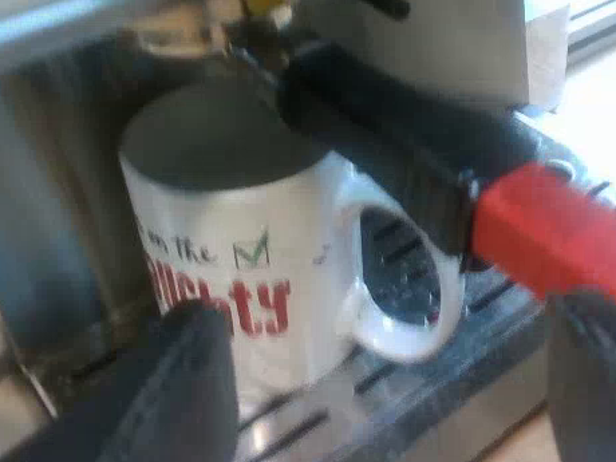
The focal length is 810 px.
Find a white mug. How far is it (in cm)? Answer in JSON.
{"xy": [249, 212], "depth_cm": 24.8}
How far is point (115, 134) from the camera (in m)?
0.303
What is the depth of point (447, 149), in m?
0.182
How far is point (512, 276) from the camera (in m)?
0.169
